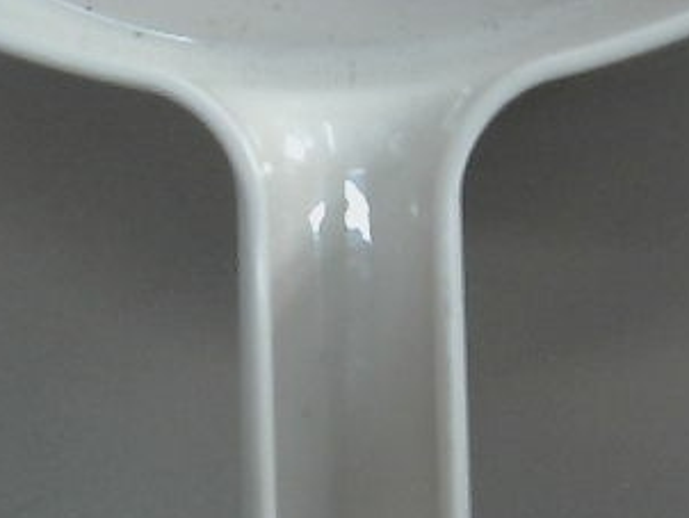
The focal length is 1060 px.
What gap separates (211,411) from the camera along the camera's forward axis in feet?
0.767

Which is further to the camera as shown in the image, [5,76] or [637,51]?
[5,76]

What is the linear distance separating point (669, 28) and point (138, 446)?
5.61 inches

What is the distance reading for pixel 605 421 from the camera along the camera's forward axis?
0.241 meters

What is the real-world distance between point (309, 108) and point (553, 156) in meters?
0.099

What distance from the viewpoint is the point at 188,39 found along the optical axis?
184 mm

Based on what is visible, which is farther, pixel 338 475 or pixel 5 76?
pixel 5 76

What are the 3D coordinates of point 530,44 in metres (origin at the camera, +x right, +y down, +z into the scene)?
(0.027, -0.031, 0.161)

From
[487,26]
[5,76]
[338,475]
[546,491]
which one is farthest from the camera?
[546,491]

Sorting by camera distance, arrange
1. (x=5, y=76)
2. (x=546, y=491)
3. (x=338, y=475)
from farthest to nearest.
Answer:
(x=546, y=491), (x=5, y=76), (x=338, y=475)

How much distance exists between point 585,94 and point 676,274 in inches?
1.75

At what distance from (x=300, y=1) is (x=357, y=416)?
3.36 inches

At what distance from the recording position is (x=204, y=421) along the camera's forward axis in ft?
0.768

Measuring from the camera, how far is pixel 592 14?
0.169 m

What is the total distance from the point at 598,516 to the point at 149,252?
119 mm

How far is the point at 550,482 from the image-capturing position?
243 mm

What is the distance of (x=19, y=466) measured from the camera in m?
0.232

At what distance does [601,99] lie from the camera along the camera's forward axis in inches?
9.10

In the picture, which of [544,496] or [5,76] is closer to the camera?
[5,76]

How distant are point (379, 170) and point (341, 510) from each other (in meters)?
0.046

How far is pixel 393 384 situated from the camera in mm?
141

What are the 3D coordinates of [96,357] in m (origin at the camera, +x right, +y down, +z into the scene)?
(-0.055, 0.022, 0.230)

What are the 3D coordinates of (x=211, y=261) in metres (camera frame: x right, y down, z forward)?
(-0.029, 0.000, 0.229)
